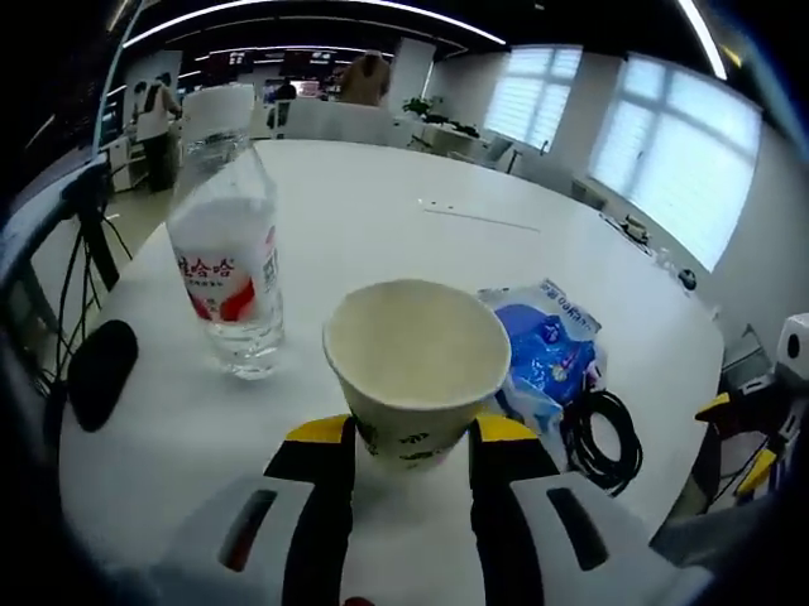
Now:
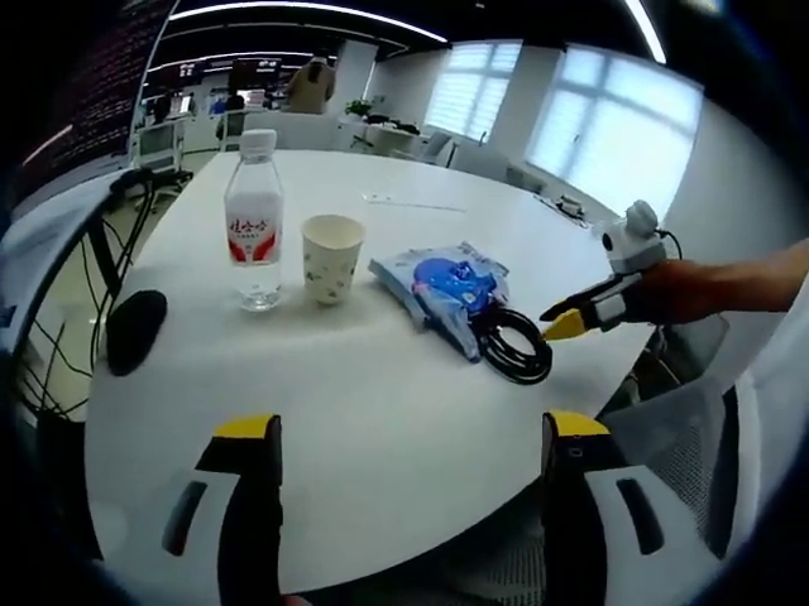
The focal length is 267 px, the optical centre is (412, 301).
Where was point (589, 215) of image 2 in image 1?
[653, 240]
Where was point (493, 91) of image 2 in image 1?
[554, 98]
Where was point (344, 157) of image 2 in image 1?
[400, 155]
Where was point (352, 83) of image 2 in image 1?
[409, 82]
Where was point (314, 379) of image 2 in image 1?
hidden
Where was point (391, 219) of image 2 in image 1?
[454, 236]
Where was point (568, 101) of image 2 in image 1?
[630, 114]
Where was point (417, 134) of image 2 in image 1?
[477, 137]
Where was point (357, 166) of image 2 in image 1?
[414, 165]
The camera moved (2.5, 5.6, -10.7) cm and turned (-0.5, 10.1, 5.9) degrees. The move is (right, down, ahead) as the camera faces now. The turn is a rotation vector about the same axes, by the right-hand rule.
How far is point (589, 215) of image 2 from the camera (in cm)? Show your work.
Match in image 1: (653, 240)
Lens distortion: too large to triangulate
Estimated depth ≈ 211.9 cm
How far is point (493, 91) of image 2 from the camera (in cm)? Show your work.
Match in image 1: (554, 98)
Lens distortion: too large to triangulate
Estimated depth ≈ 274.1 cm
